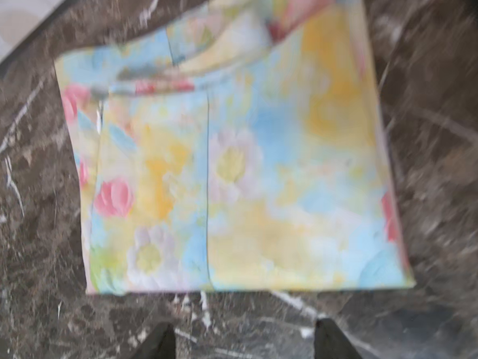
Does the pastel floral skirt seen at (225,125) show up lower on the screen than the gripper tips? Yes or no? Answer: No.
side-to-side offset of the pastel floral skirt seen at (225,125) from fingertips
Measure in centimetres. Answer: 1.4 to the left
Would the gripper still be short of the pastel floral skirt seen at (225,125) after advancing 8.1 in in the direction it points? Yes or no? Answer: No.
